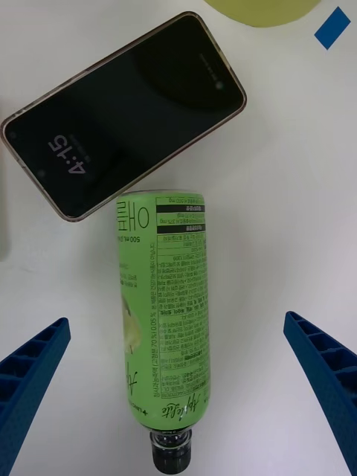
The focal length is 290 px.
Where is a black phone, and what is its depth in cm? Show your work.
Location: (97, 134)
Opposite edges: (31, 177), (220, 51)
Span in the image = sqrt((220 - 31)**2 + (177 - 51)**2) = 227 px
Physical span ~ 16.0 cm
Distance from the camera = focal length * physical span / span in the image = 290 * 16.0 / 227 = 20.4 cm
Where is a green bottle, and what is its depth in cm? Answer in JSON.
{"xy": [163, 258], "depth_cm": 18.4}
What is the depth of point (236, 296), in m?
0.265
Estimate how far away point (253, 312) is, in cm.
26.9
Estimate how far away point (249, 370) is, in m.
0.272
